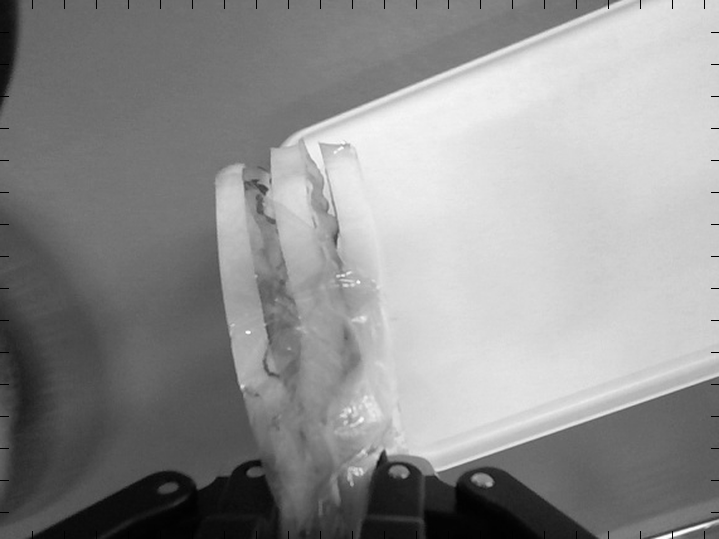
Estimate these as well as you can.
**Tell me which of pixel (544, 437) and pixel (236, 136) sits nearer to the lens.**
Pixel (236, 136).

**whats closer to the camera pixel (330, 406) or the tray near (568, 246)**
Pixel (330, 406).

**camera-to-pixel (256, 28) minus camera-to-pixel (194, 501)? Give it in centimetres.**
Approx. 18.9 cm.

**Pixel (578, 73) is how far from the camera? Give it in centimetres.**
Approx. 30.2 cm.

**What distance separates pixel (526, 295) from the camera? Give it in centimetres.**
Approx. 34.1 cm.

